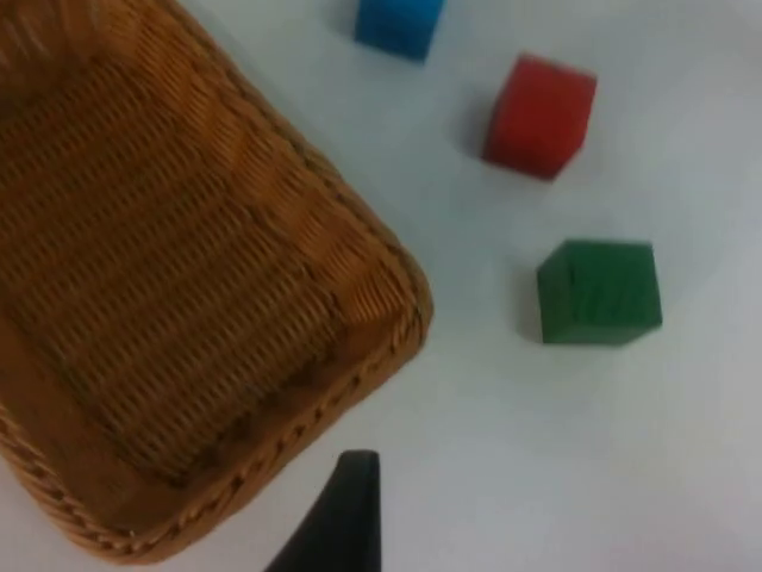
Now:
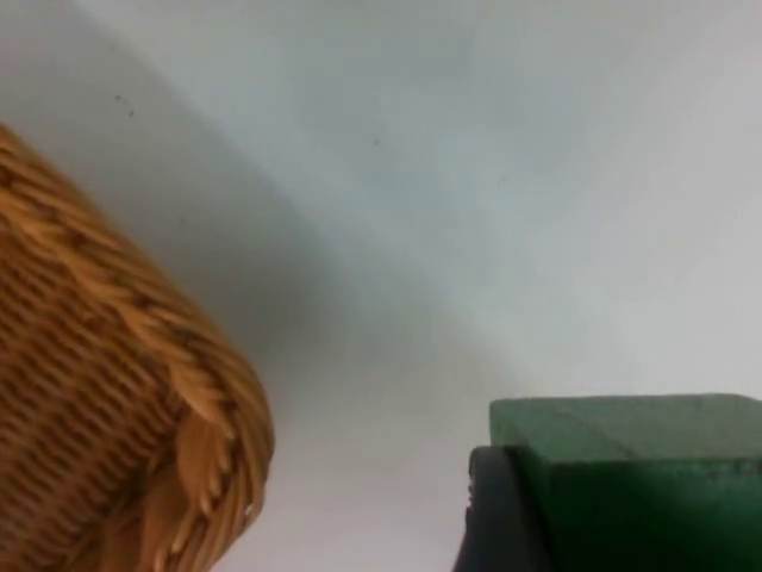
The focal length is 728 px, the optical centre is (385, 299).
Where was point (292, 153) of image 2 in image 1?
[414, 201]
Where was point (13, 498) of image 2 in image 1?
[226, 372]
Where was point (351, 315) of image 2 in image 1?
[442, 295]
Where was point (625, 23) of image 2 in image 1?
[598, 165]
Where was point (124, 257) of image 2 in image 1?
[365, 209]
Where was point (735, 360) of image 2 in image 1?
[660, 348]
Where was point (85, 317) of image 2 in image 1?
[290, 268]
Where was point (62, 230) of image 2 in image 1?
[334, 191]
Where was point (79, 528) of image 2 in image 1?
[267, 396]
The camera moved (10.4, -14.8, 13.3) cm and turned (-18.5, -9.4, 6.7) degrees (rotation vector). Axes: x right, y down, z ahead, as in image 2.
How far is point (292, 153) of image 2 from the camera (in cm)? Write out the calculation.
Same point in image 1: (414, 201)
Lens distortion: small
With the camera's turn undone = (414, 201) rotated by (18.5, 9.4, -6.7) degrees = (518, -74)
Disparity in y = -74 - 153 = -227 px
Pixels from centre = -74 - 299 = -373 px
Depth = (focal length × move down - pixels from centre × move ahead) / disparity = (728 × (-14.8) - (-373) × 13.3) / (-227) = (-10774.4 - (-4960.9)) / (-227) = -5813.5 / (-227) = 25.6 cm
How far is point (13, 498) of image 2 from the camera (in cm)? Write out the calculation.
Same point in image 1: (226, 372)
Lens distortion: small
With the camera's turn undone = (226, 372) rotated by (18.5, 9.4, -6.7) degrees = (343, 146)
Disparity in y = 146 - 498 = -352 px
Pixels from centre = 146 - 299 = -153 px
Depth = (focal length × move down - pixels from centre × move ahead) / disparity = (728 × (-14.8) - (-153) × 13.3) / (-352) = (-10774.4 - (-2034.9)) / (-352) = -8739.5 / (-352) = 24.8 cm
